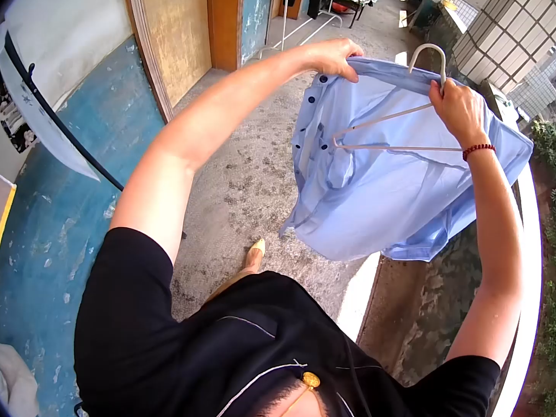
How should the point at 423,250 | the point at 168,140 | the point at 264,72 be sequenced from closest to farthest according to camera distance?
the point at 168,140
the point at 264,72
the point at 423,250

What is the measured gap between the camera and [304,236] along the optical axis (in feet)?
2.723

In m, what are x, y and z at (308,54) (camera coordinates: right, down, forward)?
(0.033, -0.198, 0.254)

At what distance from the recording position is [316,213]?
71.4 cm

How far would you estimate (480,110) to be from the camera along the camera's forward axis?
227 millimetres

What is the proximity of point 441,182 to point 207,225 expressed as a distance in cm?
128.2

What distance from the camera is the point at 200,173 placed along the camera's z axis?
1.496m

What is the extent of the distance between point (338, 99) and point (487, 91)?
147.9 centimetres

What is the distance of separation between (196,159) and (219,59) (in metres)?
1.978

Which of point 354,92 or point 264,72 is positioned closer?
point 264,72

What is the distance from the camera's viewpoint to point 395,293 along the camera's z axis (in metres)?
1.372

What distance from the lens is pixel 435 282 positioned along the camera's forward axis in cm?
120.5

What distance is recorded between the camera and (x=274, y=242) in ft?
4.617

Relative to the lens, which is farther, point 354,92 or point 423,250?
point 423,250

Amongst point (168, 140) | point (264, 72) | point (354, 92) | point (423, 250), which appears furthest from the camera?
point (423, 250)

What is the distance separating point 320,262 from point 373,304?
0.456 m

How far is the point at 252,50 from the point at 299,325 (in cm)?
229.7

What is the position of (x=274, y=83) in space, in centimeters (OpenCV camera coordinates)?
(-0.8, -15.0, 25.5)

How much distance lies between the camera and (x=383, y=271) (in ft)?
4.631

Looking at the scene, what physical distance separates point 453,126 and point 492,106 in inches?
50.89

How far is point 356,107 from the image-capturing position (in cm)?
39.9

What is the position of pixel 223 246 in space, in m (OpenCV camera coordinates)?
(-0.329, 0.222, 1.381)
